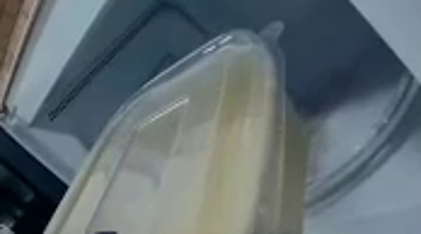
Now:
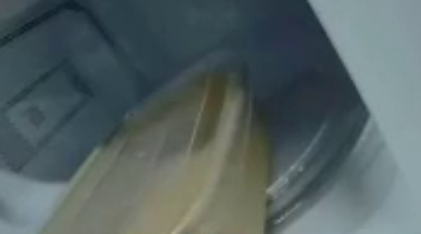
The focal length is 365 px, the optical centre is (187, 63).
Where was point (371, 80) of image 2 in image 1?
[412, 58]
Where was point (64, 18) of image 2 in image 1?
[160, 18]
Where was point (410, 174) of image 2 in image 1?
out of view
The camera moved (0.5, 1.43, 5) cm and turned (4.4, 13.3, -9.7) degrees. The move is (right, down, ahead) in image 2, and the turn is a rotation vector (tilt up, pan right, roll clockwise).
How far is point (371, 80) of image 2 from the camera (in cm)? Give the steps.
Same point in image 1: (412, 58)
Lens distortion: too large to triangulate
Depth ≈ 8.1 cm
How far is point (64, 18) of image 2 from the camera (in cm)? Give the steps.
Same point in image 1: (160, 18)
Lens distortion: too large to triangulate
Depth ≈ 39.6 cm
